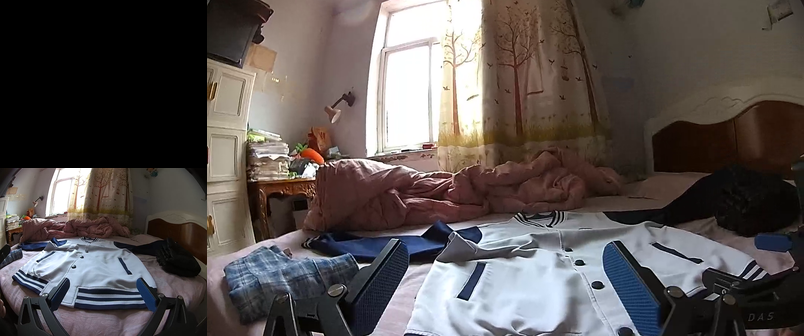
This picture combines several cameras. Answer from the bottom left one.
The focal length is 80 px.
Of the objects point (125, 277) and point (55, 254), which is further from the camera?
point (55, 254)

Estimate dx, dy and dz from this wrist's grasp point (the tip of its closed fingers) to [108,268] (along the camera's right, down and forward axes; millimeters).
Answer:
(20, 13, 162)

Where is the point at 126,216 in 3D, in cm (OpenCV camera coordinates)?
(40.2, -65.0, 119.5)

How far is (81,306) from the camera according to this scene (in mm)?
143

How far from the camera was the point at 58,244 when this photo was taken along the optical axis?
558 mm

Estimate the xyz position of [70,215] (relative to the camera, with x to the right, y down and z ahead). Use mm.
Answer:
(-575, -698, 1220)

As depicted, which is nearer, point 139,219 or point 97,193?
point 97,193

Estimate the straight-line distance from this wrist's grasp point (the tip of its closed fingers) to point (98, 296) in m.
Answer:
0.07

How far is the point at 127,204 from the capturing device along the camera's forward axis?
1.13 m

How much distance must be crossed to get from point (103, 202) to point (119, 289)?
1.43 m

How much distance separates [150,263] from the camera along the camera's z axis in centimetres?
38.8

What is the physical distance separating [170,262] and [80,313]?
0.40 m

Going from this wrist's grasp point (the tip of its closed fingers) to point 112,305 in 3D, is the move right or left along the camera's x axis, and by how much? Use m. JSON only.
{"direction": "right", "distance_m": 0.021}

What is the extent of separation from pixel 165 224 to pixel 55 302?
1.32 metres

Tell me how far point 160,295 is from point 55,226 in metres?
1.06

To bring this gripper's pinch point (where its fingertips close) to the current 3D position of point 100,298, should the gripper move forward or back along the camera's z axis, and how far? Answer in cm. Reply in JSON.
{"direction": "forward", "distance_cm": 3.6}

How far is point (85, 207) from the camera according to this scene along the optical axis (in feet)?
3.85

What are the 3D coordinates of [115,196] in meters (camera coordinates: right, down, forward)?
(0.226, -1.001, 1.071)

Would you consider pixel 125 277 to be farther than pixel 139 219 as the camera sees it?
No

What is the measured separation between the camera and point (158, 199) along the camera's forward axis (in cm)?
89.8

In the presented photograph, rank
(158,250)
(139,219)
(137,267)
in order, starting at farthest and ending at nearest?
(139,219) → (158,250) → (137,267)

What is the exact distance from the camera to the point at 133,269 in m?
0.27

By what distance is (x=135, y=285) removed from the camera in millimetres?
197

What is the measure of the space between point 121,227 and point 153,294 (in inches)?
43.50

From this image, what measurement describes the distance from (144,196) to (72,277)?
6.098 ft

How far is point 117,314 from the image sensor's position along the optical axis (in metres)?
0.14

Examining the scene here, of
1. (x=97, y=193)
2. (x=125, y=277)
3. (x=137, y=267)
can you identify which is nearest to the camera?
(x=125, y=277)
